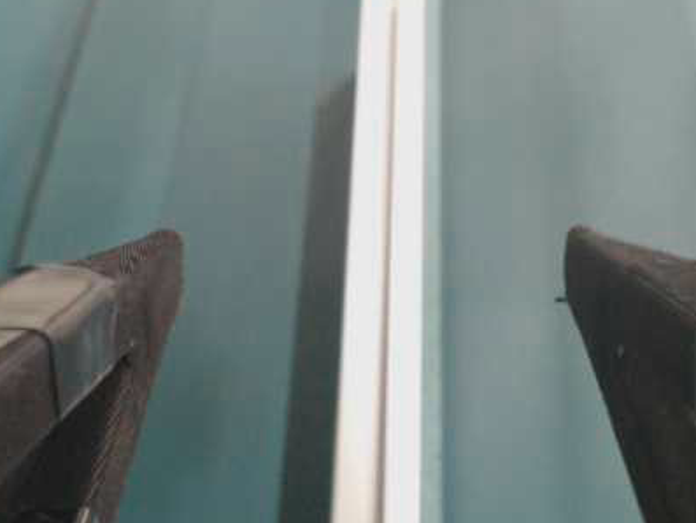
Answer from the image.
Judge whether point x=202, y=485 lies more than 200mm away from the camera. yep
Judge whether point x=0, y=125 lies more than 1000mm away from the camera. nope
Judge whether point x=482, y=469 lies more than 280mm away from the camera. yep
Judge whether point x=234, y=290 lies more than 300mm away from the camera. yep
